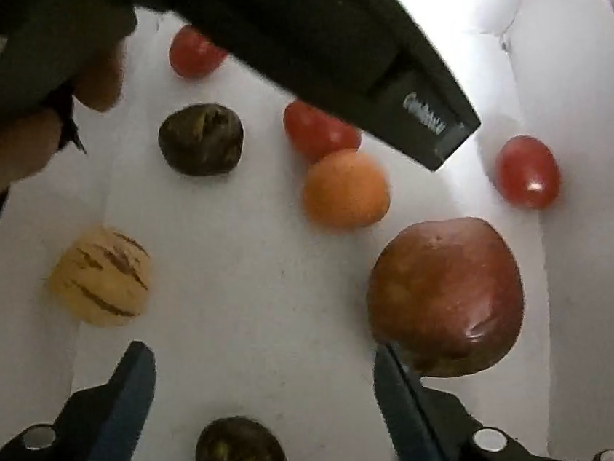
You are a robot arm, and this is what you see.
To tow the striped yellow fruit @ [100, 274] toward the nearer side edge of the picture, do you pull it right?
no
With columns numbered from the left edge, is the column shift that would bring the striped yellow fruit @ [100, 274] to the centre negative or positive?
positive
